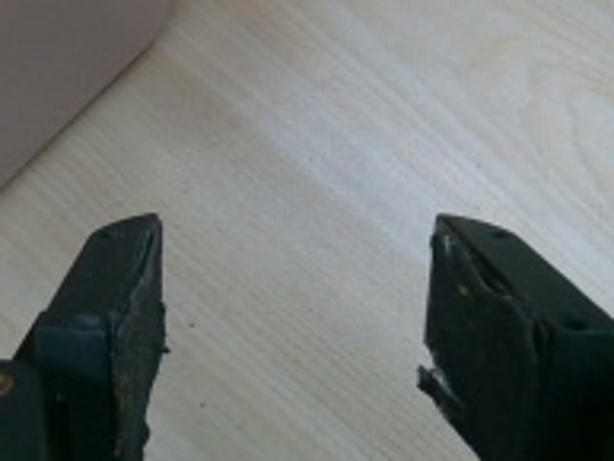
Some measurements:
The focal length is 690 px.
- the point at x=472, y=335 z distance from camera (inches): 3.7
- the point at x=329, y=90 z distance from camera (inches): 7.6
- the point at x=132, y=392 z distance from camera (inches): 3.2
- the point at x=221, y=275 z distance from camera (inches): 7.0
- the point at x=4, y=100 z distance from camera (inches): 5.5
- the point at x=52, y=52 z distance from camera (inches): 5.6
